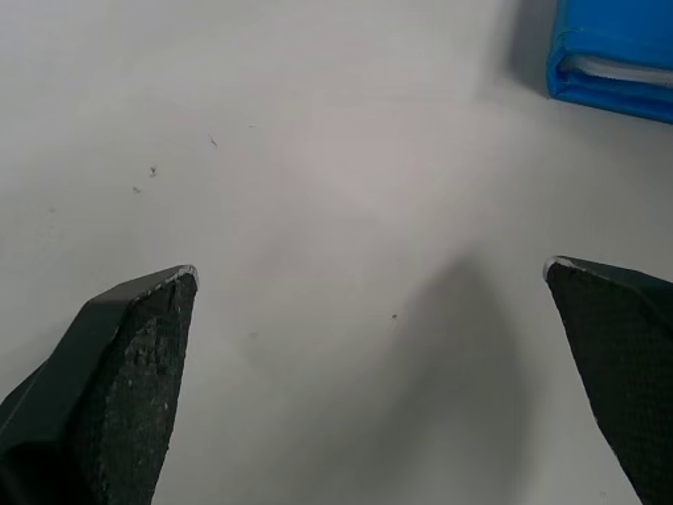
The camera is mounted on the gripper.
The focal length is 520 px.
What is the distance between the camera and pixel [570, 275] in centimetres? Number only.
9.5
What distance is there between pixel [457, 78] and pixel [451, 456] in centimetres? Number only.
10.9
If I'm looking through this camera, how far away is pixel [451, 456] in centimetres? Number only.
10.6
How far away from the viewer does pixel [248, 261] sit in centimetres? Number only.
12.5
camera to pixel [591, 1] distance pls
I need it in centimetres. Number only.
14.9
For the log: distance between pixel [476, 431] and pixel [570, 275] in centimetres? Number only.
3.7
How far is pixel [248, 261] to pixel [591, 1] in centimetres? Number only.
12.4
